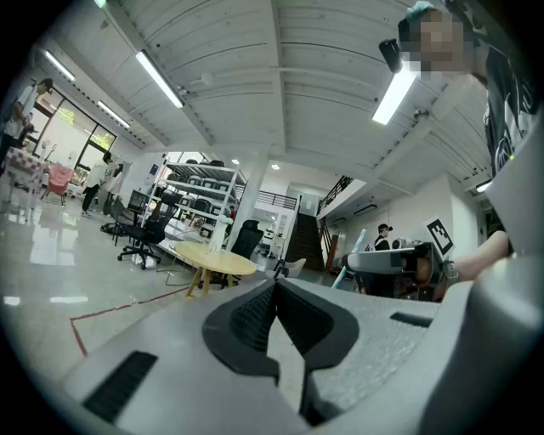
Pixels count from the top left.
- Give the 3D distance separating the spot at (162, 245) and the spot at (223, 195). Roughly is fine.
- The distance is about 1.6 m.
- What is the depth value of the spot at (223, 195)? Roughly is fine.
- 2.3 m from the camera.
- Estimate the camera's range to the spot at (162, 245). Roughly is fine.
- About 2.0 m from the camera.
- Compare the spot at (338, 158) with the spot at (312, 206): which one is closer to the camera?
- Pretty sure it's the spot at (338, 158).
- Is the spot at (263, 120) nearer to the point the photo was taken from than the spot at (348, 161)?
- yes
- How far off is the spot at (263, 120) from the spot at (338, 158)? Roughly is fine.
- I'd say 1.7 m.
